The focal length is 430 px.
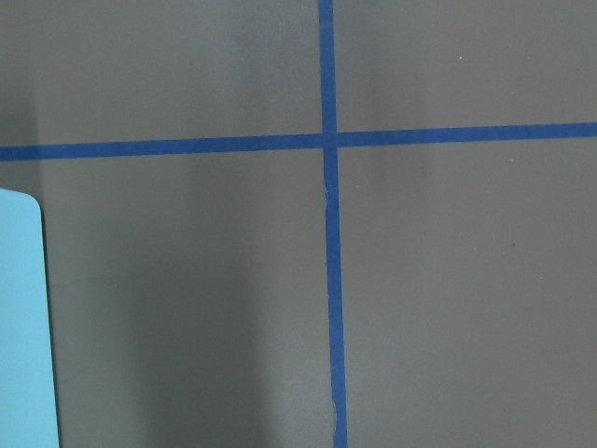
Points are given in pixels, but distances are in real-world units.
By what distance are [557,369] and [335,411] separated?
0.16m

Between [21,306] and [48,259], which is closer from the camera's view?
[21,306]

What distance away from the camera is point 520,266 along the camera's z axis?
0.30m

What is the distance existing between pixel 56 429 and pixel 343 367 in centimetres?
20.5

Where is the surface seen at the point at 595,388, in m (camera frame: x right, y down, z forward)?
(0.214, 0.120, 0.308)

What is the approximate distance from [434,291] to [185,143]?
204 mm

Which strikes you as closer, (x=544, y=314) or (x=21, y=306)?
(x=21, y=306)

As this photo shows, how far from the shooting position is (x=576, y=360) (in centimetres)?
30.7

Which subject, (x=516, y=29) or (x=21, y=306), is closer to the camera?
(x=21, y=306)

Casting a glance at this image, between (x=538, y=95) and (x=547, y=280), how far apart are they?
0.13 meters

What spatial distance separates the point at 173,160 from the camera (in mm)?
301

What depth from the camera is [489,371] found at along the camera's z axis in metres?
0.31

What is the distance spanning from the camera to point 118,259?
304mm

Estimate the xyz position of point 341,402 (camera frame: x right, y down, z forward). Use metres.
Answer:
(0.031, 0.129, 0.308)

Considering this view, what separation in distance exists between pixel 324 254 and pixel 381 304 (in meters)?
0.06

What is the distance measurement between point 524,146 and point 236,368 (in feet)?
0.84

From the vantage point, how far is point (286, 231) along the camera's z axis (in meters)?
0.30

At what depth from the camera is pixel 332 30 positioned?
11.70 inches

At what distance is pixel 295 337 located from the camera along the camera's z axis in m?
0.31

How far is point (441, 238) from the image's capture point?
303 mm

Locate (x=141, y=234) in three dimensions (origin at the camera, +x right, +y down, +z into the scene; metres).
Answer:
(-0.111, 0.009, 0.303)
